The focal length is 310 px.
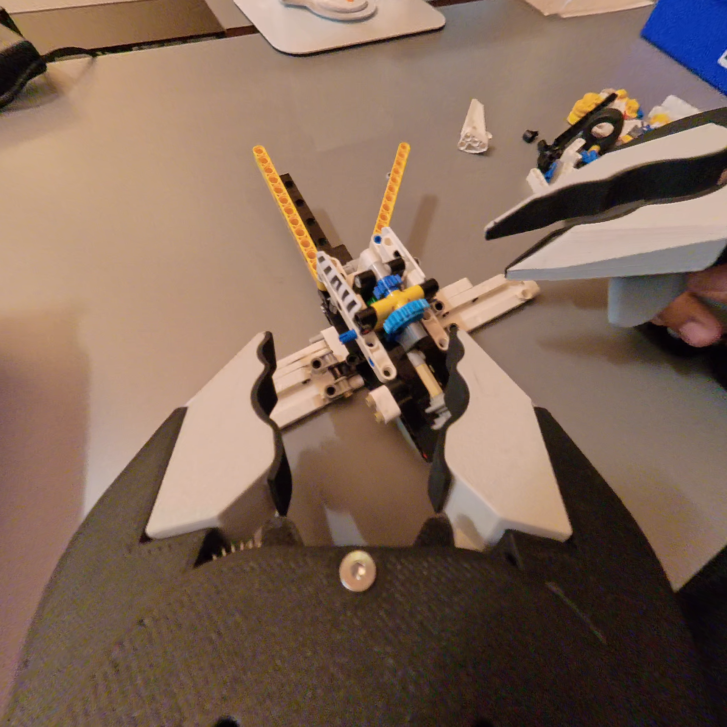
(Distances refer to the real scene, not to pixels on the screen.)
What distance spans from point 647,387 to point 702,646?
0.411ft

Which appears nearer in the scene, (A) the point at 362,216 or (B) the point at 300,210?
(B) the point at 300,210

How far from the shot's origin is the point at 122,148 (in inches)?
9.76

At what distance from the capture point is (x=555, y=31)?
0.393 m

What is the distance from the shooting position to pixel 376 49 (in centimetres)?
34.5

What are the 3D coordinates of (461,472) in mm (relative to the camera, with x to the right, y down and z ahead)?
(23, 25, 71)

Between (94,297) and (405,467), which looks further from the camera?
(94,297)

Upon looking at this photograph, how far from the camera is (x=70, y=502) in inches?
5.63

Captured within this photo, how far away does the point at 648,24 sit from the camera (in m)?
0.389

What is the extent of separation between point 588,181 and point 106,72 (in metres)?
0.426

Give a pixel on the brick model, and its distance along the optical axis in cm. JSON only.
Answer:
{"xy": [389, 306], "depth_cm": 13.8}

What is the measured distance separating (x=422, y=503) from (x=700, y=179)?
0.187 meters

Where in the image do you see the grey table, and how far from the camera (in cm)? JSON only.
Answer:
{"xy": [157, 197], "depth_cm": 22.9}

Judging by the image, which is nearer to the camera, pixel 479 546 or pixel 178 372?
pixel 479 546

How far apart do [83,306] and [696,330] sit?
34.2 centimetres

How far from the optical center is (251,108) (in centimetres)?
28.3

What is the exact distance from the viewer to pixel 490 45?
1.198 ft

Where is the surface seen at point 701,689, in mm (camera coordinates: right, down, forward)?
(46, 45, 42)

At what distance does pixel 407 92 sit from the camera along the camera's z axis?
0.311m
